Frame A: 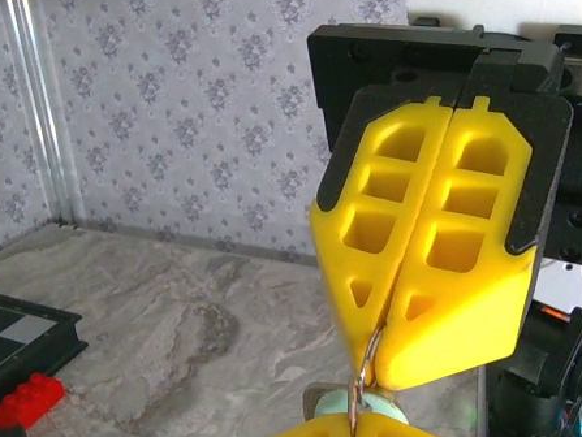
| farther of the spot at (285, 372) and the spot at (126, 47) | The spot at (126, 47). |
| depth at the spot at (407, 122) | 12 centimetres. |
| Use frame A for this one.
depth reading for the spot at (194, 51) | 79 centimetres. |
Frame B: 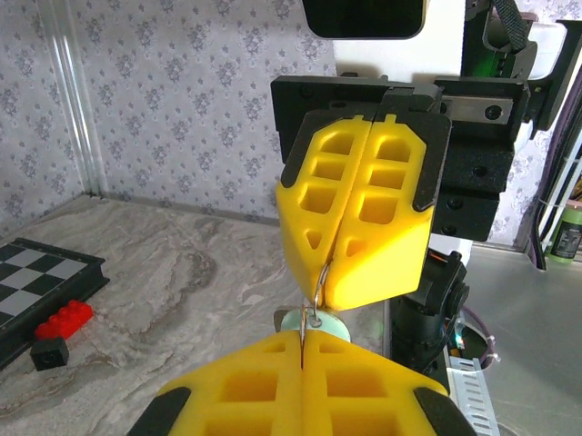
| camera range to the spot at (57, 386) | 41 centimetres. |
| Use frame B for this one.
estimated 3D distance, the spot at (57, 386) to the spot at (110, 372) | 6 centimetres. |
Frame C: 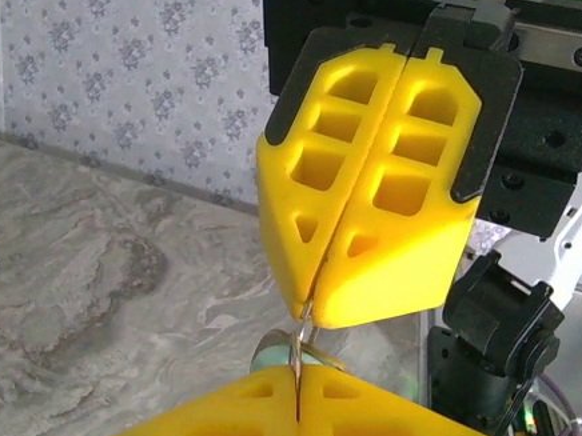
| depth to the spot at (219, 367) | 48 centimetres. |
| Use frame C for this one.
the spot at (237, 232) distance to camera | 69 centimetres. |
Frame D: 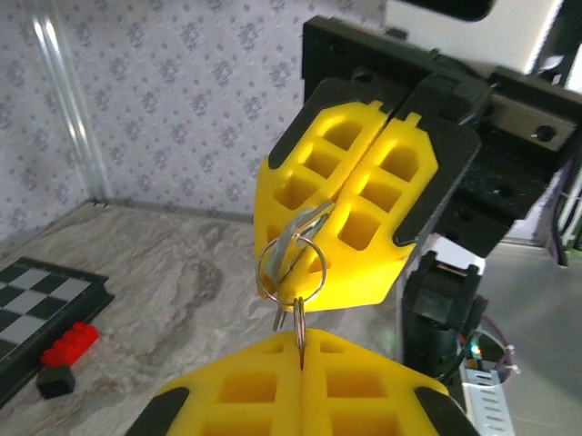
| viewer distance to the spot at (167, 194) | 87 centimetres. |
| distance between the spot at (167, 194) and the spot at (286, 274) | 84 centimetres. |
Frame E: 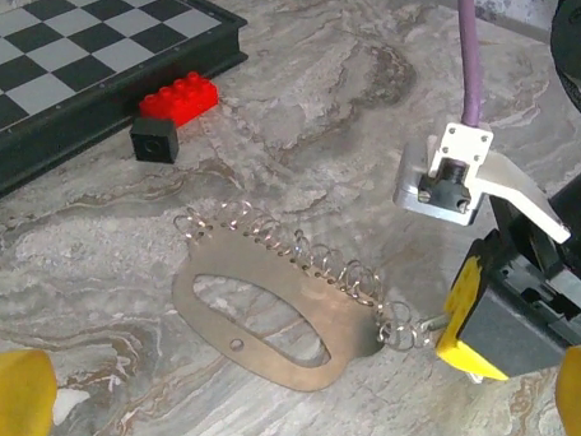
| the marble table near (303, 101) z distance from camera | 47 centimetres. |
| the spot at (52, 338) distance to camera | 31 centimetres. |
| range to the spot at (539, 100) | 49 centimetres. |
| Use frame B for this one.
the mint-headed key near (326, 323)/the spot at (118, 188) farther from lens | The spot at (118, 188). |
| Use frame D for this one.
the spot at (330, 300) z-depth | 10 centimetres. |
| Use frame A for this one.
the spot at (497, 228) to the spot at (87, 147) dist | 91 centimetres. |
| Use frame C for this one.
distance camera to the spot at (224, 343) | 51 centimetres. |
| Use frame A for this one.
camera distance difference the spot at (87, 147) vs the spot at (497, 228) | 81 centimetres. |
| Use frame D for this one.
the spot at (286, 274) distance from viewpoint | 10 centimetres. |
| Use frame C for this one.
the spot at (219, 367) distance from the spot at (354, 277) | 40 centimetres. |
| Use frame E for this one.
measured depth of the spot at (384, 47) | 54 centimetres. |
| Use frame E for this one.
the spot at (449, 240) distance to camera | 37 centimetres. |
